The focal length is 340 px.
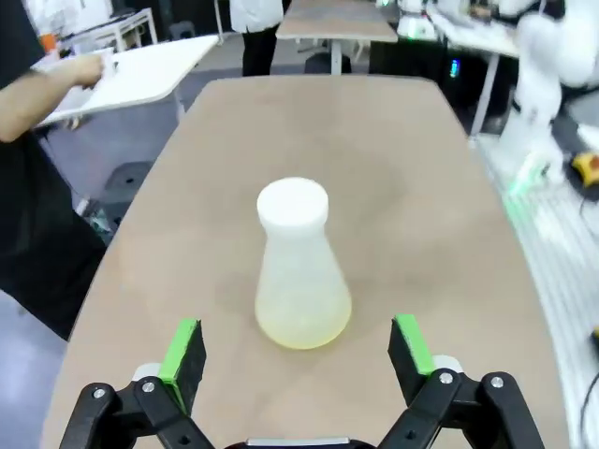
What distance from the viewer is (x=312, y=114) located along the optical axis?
0.66 metres

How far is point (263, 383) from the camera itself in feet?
1.02

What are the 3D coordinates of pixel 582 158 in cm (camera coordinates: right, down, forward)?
(75.0, -19.2, 65.5)

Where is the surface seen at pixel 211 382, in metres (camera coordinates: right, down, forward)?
(-0.089, 0.154, 0.314)

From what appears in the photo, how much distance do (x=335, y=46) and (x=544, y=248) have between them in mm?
1349

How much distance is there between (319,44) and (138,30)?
84.12 inches

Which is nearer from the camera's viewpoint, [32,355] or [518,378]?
[518,378]

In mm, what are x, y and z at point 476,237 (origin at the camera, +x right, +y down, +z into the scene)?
(243, 8, 420)

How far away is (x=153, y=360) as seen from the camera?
32.9 cm

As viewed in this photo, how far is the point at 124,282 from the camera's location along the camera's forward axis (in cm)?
40.2

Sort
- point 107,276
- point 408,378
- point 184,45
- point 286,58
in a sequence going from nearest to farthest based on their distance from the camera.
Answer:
point 408,378 < point 107,276 < point 184,45 < point 286,58

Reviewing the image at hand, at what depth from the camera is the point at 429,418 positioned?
79 mm

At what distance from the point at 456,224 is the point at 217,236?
12.97 inches

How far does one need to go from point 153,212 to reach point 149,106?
2.93 m

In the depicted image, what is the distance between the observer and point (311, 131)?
613 millimetres

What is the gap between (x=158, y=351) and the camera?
13.29 inches

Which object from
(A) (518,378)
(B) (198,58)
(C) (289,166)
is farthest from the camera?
(B) (198,58)

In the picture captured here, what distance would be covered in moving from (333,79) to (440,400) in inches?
31.98

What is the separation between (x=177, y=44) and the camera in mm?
1150

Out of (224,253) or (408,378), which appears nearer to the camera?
(408,378)

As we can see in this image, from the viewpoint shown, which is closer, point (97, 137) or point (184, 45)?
point (184, 45)

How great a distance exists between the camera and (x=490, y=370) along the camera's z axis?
11.60 inches

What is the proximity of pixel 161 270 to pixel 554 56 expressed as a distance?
763 mm
